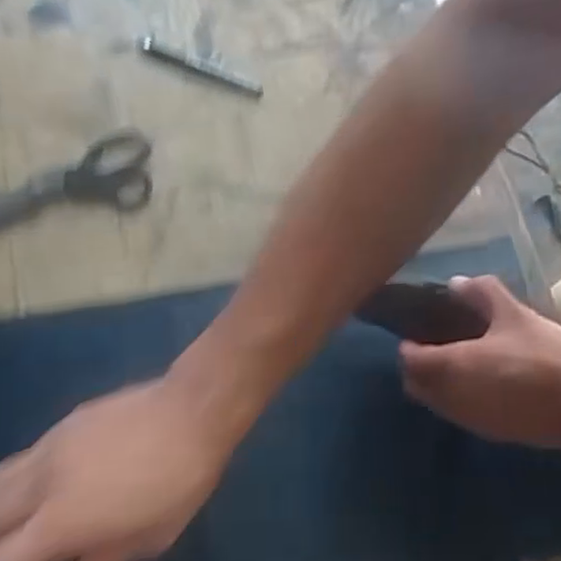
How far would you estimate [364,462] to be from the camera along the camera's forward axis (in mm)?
483

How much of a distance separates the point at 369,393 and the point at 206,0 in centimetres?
41.9

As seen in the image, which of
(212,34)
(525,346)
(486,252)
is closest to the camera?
(525,346)

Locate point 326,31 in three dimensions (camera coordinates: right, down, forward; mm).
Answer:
(46, -250, 607)

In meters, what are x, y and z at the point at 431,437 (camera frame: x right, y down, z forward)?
(0.120, 0.124, 0.487)

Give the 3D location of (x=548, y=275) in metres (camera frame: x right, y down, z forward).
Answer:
(0.662, -0.012, 1.485)

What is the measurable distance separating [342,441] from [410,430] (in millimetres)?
56

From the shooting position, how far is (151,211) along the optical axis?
537mm

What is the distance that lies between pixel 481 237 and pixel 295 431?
231 millimetres

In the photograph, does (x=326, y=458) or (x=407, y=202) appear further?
(x=326, y=458)

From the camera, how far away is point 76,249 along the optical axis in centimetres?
52.9

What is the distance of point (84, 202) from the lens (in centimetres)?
54.3

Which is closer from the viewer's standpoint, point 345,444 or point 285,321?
point 285,321

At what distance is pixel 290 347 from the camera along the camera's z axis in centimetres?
32.3

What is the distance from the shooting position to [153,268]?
20.54 inches

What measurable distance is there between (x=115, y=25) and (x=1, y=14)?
115 mm

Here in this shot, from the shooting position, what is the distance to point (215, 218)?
539 mm

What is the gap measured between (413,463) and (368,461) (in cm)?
3.5

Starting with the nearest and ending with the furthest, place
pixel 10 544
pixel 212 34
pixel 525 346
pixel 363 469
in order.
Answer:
pixel 10 544, pixel 525 346, pixel 363 469, pixel 212 34

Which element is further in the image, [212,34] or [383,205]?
[212,34]

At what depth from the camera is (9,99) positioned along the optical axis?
1.951 ft

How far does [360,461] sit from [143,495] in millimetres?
213

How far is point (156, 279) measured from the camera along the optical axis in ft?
1.709
